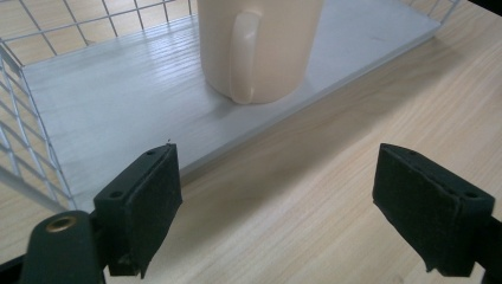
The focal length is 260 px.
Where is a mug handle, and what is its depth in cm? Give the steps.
Position in the image: (244, 32)
Edge pixels: (229, 56), (253, 58)
Apparent span = √((253 − 229)² + (58 − 56)²) = 24 px
Physical span ≈ 1.3 cm
Depth = focal length × physical span / apparent span = 260 × 1.3 / 24 = 14.1 cm
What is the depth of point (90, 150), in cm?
16.6
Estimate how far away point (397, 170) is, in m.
0.08
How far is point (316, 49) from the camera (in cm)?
24.7
